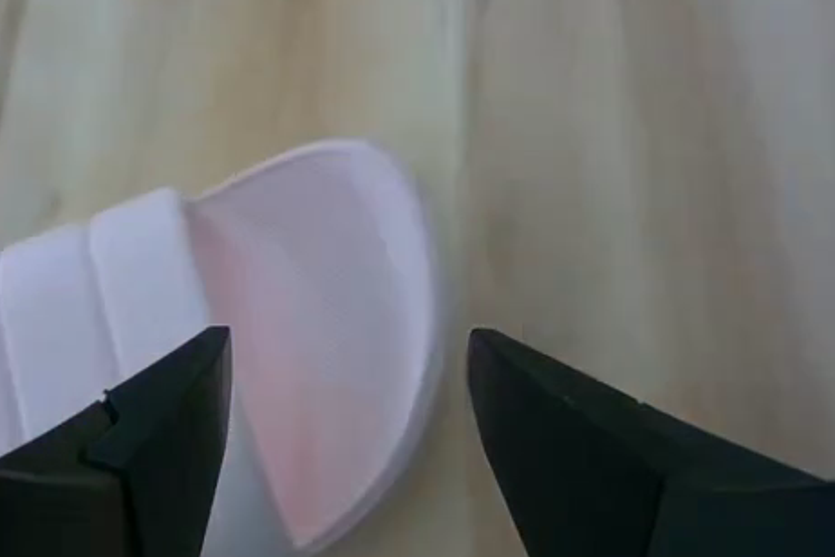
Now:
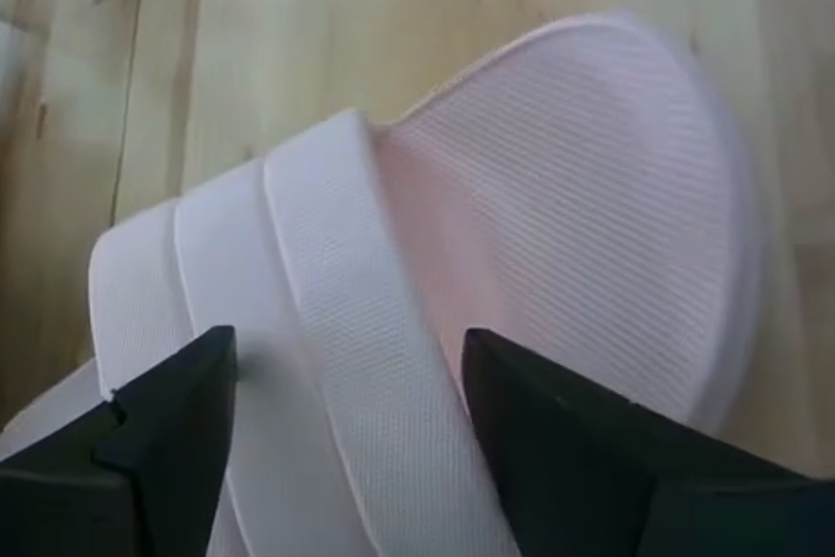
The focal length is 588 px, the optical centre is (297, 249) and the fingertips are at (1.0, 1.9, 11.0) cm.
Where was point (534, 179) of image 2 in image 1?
[305, 262]
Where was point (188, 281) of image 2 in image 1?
[12, 334]
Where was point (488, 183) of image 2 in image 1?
[272, 260]
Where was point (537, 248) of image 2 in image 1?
[305, 318]
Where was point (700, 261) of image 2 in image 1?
[411, 336]
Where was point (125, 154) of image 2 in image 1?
out of view
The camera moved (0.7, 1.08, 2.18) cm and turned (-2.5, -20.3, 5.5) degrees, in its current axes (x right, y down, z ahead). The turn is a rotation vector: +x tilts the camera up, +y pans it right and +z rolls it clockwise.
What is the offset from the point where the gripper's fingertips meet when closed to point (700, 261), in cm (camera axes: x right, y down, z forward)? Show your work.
Match in image 1: (411, 336)
Lens distortion: small
Corrected for the turn = (411, 336) rotated by (2.5, 20.3, -5.5) degrees = (661, 297)
Shift in x = 661 - 700 = -39 px
Pixels from centre = 661 - 297 = 364 px
Depth = (focal length × move right - pixels from centre × move ahead) / shift = (588 × 0.7 - 364 × 2.18) / (-39) = (411.6 - 793.52) / (-39) = -381.92 / (-39) = 9.8 cm
Right of the camera = (x - centre x) × depth / focal length = (700 - 297) × 9.8 / 588 = 6.7 cm
Down from the camera = (y - centre y) × depth / focal length = (261 - 249) × 9.8 / 588 = 0.2 cm
Offset = (right, down, depth) - fingertips = (6.7, 0.2, 9.8) - (1.0, 1.9, 11.0) = (5.7, -1.7, -1.2) cm
Would the fingertips close on that exact spot? no
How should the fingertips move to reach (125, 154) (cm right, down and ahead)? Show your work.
Match in image 1: out of view, so can't triangulate
Estimated depth ≈ 25.6 cm
Right of the camera = (x - centre x) × depth / focal length = (125 - 297) × 25.6 / 588 = -7.5 cm
Down from the camera = (y - centre y) × depth / focal length = (154 - 249) × 25.6 / 588 = -4.1 cm
Offset = (right, down, depth) - fingertips = (-7.5, -4.1, 25.6) - (1.0, 1.9, 11.0) = (-8.5, -6.0, 14.6) cm
Would the fingertips close on that exact spot? no
